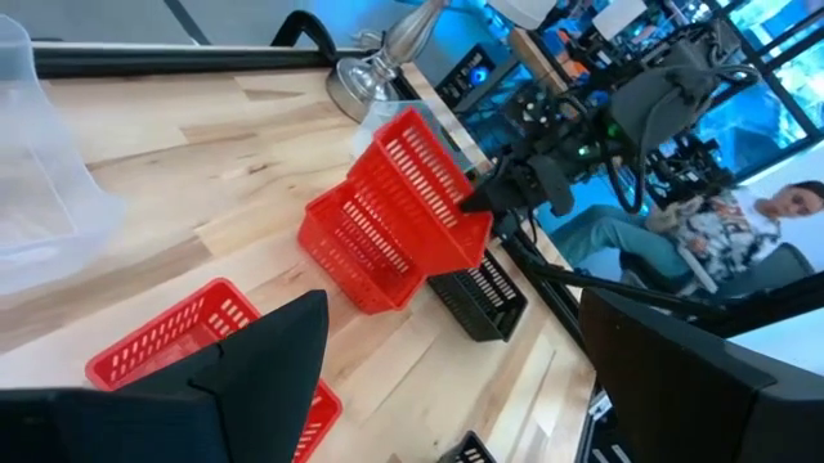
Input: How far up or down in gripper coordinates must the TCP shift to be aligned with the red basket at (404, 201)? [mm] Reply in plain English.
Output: The up/down move of the end effector in its own frame that lines it up with the red basket at (404, 201) is 55mm down.
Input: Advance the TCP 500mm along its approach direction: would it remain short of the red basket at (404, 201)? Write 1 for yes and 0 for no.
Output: 0
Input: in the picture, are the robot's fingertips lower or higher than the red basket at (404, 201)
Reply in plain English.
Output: The robot's fingertips are lower in the picture.
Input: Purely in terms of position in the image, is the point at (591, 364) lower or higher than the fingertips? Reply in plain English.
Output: In the image, the point at (591, 364) appears lower than the fingertips.
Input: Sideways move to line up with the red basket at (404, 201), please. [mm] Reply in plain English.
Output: The side offset from the fingertips to the red basket at (404, 201) works out to 22mm to the left.
